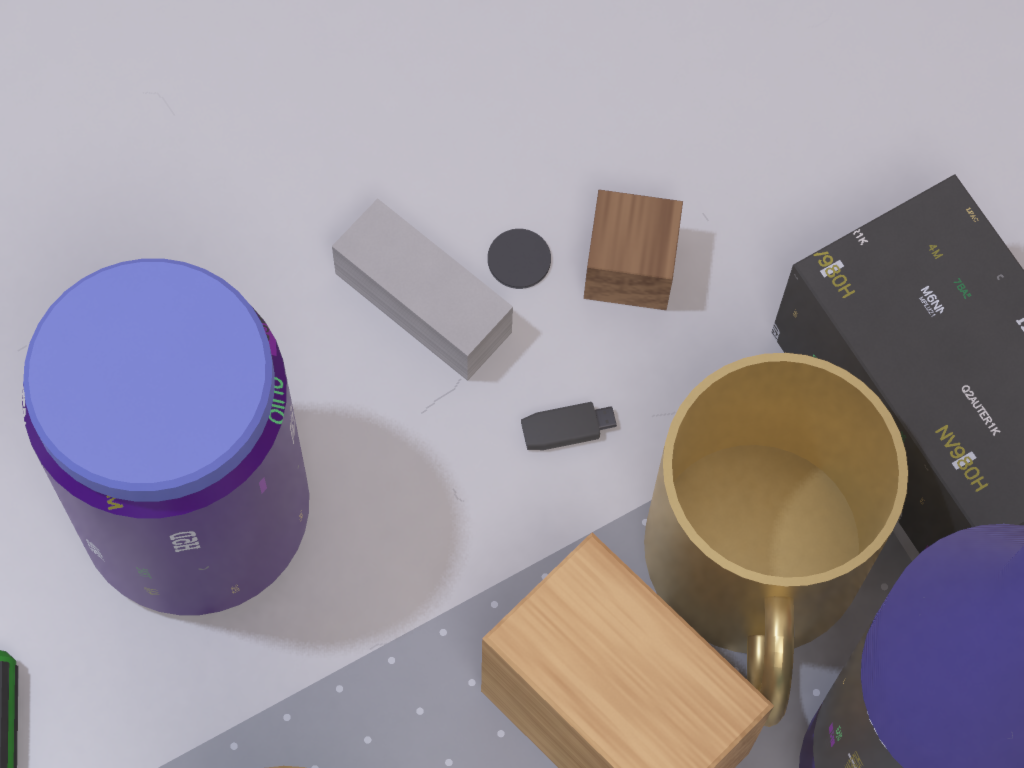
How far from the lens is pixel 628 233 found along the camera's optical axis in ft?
3.049

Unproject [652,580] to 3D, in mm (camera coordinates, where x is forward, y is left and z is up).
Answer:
(914, -51, -72)

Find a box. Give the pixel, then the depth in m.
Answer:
(927, 350), 0.875 m

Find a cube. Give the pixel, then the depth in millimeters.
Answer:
[633,249], 927 millimeters

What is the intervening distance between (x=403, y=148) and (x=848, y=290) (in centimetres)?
19.5

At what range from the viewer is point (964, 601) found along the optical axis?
0.683m

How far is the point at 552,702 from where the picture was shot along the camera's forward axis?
81.8 centimetres

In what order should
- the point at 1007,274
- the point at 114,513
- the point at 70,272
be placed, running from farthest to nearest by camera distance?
the point at 70,272 > the point at 1007,274 > the point at 114,513

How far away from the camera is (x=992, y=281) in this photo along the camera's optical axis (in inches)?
34.83

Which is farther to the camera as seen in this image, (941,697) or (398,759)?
(398,759)

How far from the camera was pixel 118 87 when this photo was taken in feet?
3.221

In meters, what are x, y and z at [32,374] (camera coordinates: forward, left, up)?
(0.784, 0.150, 0.003)

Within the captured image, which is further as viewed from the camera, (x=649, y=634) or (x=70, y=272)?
(x=70, y=272)

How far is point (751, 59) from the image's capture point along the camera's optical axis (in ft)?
3.249

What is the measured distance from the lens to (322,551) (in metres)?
0.919

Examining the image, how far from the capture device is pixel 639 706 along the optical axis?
818 mm

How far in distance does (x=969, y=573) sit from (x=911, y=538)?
23.4 cm

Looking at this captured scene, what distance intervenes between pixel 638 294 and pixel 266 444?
0.200 meters

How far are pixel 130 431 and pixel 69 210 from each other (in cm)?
20.9
